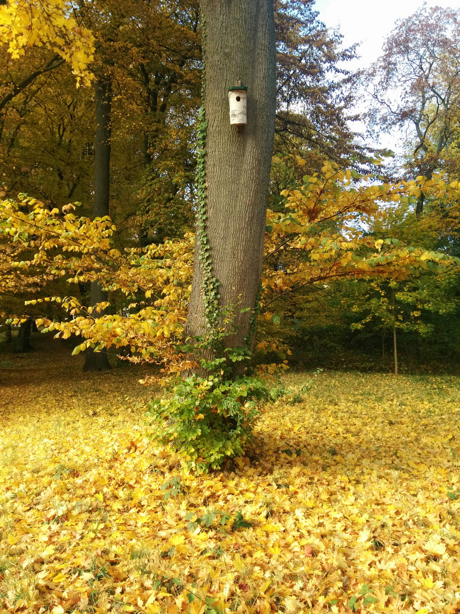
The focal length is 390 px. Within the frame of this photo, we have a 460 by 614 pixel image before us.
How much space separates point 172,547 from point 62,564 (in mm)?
675

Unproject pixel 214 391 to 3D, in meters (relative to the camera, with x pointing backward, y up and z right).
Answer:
(-3.47, -0.75, -0.14)

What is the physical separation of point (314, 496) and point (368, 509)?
473 millimetres

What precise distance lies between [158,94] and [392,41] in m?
12.8

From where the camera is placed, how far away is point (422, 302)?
14500 mm

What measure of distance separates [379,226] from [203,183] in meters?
11.8

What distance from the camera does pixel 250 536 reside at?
2822 millimetres

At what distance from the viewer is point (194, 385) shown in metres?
3.58

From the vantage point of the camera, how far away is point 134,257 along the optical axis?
5.09 meters

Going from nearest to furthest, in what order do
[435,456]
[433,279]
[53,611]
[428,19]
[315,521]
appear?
1. [53,611]
2. [315,521]
3. [435,456]
4. [433,279]
5. [428,19]

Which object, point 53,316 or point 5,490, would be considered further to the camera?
point 53,316

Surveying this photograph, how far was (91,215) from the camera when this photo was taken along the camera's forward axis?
1396 cm

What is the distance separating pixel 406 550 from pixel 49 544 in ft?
7.93

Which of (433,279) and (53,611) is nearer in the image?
(53,611)

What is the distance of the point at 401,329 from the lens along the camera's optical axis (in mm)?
18438

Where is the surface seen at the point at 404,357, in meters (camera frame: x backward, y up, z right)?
(-19.11, -2.46, 8.53)

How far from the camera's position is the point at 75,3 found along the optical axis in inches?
396

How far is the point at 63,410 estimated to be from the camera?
8703mm

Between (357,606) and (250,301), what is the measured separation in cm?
256

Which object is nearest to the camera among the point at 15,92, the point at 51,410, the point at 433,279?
the point at 51,410

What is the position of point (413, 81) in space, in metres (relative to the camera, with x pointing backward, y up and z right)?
(-19.09, 10.99, 8.97)

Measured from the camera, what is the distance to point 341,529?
2936mm

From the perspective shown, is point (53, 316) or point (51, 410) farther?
point (53, 316)
